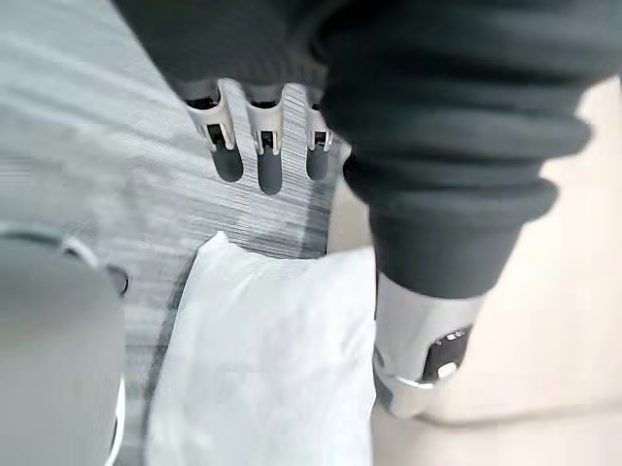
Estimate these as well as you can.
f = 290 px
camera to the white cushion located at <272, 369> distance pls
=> 13.8 inches
